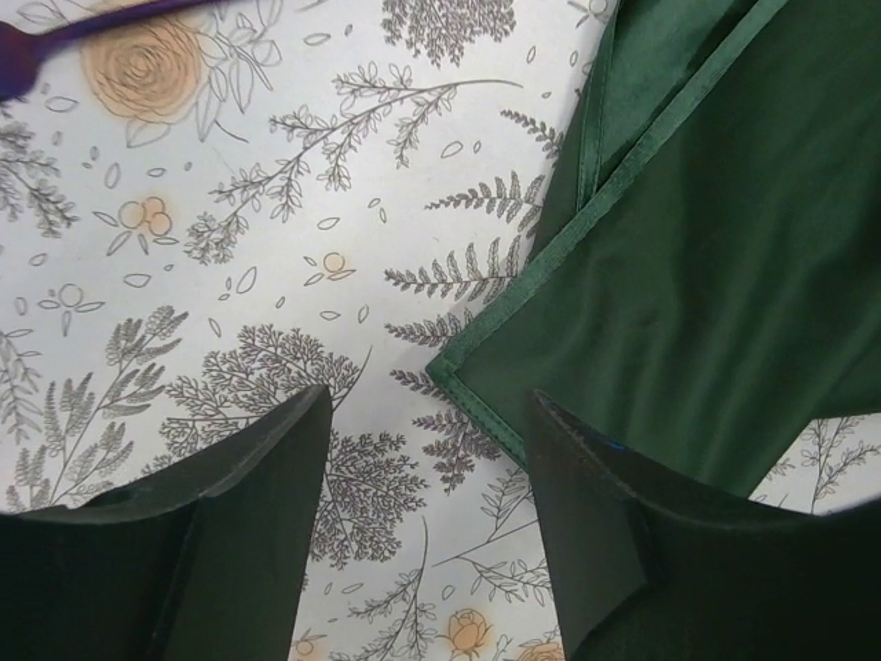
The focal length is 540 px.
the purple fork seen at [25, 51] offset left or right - left by 132 mm
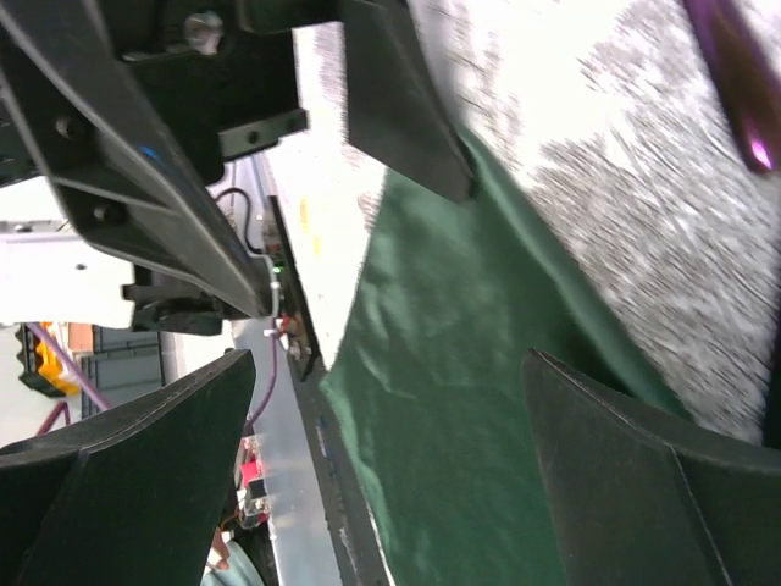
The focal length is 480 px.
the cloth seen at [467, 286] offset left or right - right by 33 mm
